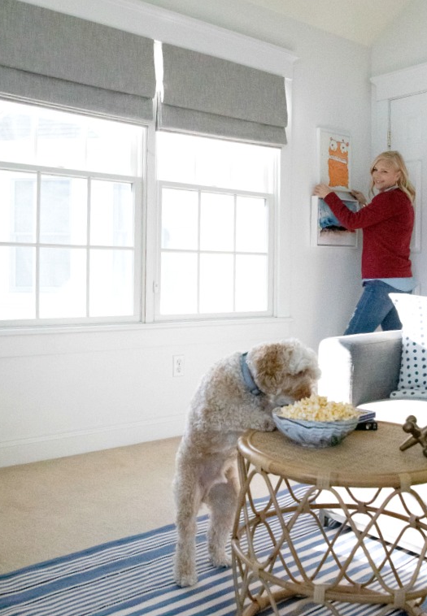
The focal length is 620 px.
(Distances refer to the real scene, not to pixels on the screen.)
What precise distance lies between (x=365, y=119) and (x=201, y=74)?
1.51 metres

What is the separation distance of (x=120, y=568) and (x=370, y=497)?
85 centimetres

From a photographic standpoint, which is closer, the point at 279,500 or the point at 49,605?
the point at 49,605

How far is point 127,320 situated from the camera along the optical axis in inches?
137

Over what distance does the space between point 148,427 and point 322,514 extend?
149 cm

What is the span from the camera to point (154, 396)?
3575 millimetres

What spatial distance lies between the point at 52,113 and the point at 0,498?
1.89 meters

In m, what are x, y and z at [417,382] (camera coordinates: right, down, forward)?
(0.79, 0.29, 2.39)

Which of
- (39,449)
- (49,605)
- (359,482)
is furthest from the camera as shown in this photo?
(39,449)

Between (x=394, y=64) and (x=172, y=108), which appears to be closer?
(x=172, y=108)

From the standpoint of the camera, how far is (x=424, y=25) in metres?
4.22

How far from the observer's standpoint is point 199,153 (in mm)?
3749

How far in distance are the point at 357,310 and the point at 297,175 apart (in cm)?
99

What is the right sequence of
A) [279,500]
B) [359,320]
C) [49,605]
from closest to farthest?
[49,605] → [279,500] → [359,320]

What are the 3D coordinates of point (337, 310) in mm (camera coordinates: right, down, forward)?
(877, 15, 4424)

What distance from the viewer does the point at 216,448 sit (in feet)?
6.00

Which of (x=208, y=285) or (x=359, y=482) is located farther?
(x=208, y=285)

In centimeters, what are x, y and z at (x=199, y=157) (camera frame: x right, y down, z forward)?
(-8, -90, 375)

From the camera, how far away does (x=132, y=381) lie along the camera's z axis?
11.4 ft

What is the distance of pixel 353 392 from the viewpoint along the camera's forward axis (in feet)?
7.60

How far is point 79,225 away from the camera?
10.9ft

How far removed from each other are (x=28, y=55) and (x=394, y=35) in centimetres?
267

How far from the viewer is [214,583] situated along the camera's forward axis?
1.87m
